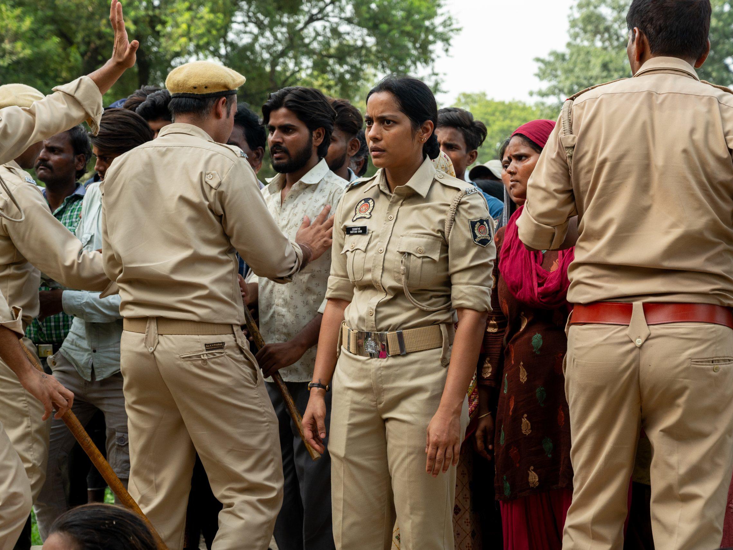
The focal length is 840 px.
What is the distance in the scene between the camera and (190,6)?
17717 millimetres

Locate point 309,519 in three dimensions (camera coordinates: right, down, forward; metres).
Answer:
(-0.28, 1.21, 4.12)

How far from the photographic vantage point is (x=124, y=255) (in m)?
3.49

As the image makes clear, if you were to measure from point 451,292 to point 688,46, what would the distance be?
3.90 feet

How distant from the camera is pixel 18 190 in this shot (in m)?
3.98

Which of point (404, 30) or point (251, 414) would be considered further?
point (404, 30)

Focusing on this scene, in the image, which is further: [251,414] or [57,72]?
[57,72]

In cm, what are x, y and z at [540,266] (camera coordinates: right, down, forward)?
(77, -4, 370)

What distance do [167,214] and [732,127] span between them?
84.7 inches

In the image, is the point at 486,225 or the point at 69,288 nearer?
the point at 486,225

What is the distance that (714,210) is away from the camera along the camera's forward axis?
2653 millimetres

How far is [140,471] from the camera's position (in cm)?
360

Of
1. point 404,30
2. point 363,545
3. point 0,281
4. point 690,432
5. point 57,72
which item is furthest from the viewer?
point 404,30

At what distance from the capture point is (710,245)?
8.71ft

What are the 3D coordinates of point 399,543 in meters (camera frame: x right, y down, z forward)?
(0.16, 1.29, 4.00)

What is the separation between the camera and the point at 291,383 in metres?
4.30

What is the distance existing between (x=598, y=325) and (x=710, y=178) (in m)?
0.58

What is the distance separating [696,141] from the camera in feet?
8.66

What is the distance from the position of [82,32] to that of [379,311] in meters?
15.6

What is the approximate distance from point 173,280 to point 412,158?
3.58 ft

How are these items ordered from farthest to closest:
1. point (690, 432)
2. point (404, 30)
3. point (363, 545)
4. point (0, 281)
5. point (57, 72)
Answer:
point (404, 30), point (57, 72), point (0, 281), point (363, 545), point (690, 432)

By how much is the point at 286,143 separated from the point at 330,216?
51 centimetres

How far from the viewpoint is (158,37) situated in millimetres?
18154
